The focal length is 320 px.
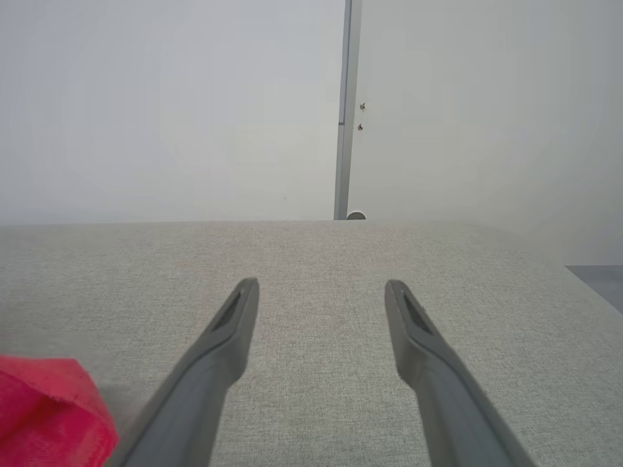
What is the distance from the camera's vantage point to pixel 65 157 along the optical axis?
1.823 feet

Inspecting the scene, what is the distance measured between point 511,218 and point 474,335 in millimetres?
624

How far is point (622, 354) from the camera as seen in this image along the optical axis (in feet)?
0.755

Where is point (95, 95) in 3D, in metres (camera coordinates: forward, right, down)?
(0.519, -0.340, -0.216)

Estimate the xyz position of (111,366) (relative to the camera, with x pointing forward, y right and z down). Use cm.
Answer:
(20.4, -13.1, 8.7)

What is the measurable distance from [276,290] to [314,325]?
0.053 metres

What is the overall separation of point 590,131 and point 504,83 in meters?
0.240

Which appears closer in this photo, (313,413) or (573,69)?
(313,413)

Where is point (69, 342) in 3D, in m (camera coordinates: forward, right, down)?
(0.221, -0.171, 0.077)

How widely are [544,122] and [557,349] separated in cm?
60.6

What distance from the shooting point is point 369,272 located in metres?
0.307

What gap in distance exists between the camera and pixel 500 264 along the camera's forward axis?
0.338m

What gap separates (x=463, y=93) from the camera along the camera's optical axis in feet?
2.050

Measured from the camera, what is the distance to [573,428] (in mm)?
174

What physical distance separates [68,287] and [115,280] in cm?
3.8

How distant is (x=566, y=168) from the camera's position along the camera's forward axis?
701 mm

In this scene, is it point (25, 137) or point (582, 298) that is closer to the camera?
point (582, 298)

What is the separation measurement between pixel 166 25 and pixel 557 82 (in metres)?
0.707

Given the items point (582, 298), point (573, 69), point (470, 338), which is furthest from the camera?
point (573, 69)

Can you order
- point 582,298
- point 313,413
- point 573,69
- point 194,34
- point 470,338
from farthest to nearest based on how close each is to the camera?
point 573,69 → point 194,34 → point 582,298 → point 470,338 → point 313,413

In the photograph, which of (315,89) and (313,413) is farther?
(315,89)

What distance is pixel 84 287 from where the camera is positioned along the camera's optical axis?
27.6 centimetres

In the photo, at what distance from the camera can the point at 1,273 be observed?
294 millimetres
